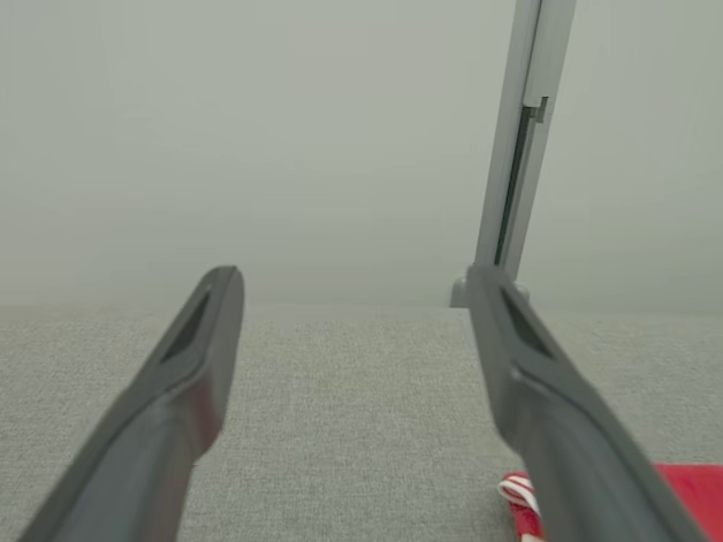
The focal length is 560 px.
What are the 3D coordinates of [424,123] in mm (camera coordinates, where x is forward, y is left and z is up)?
(716, -82, 191)

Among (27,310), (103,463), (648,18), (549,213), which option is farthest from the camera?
(549,213)

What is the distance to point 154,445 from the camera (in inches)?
2.76

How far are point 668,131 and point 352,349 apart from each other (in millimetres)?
554

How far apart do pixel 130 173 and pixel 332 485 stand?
577 millimetres

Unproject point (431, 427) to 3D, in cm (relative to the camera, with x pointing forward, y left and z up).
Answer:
(33.9, -4.2, -9.2)

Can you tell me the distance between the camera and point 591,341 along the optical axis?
44.7 cm

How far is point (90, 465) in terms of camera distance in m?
0.066

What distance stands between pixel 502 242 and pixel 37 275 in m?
0.663

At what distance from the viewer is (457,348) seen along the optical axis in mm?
428

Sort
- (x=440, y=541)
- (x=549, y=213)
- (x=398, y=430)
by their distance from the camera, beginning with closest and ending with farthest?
(x=440, y=541), (x=398, y=430), (x=549, y=213)

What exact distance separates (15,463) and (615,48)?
718 mm

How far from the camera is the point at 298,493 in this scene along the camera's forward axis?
292mm

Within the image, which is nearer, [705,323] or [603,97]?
[705,323]

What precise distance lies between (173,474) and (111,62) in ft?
2.360

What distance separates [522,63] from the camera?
2.246 feet

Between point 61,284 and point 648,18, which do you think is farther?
point 61,284

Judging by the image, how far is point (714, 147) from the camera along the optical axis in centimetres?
72.3

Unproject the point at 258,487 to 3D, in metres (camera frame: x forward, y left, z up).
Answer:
(0.295, 0.052, -0.110)

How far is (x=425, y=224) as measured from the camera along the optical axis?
2.566ft

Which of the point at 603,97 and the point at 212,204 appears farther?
the point at 212,204

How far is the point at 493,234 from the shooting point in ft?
2.603

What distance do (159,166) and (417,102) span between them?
13.56 inches
